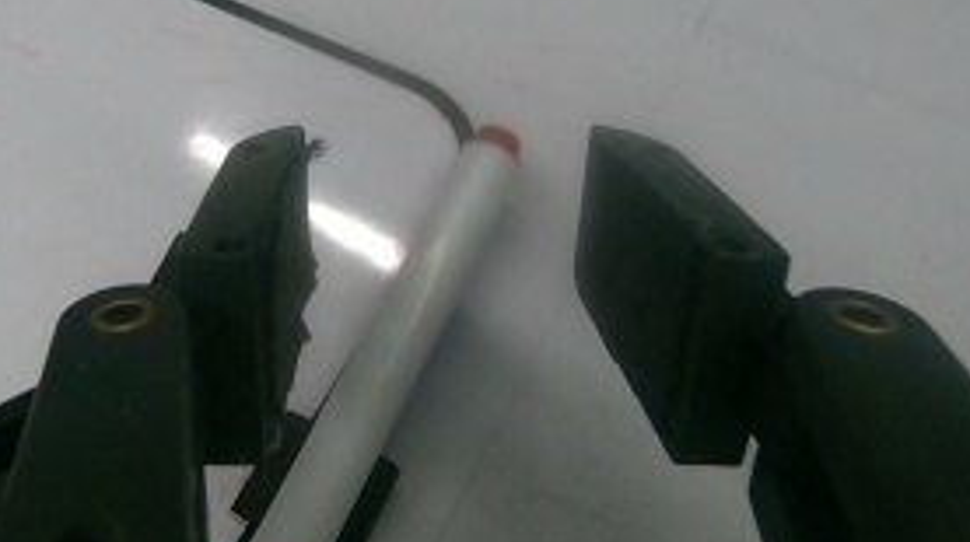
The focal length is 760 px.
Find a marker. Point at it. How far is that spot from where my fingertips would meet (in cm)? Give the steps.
Where the fingertips would meet: at (443, 226), depth ≈ 11.2 cm
Marker: at (299, 526), depth ≈ 10.2 cm
Ahead = object depth - fingertip depth = 10.2 - 11.2 = -1.0 cm
Right of the fingertips ≈ -2.0 cm
Down from the fingertips ≈ 4.0 cm
Distance = sqrt(ahead^2 + right^2 + down^2) = sqrt((-1.0)^2 + (-2.0)^2 + 4.0^2) = 4.6 cm
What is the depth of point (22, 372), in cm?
12.1
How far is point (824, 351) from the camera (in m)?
0.065
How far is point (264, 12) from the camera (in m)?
0.166
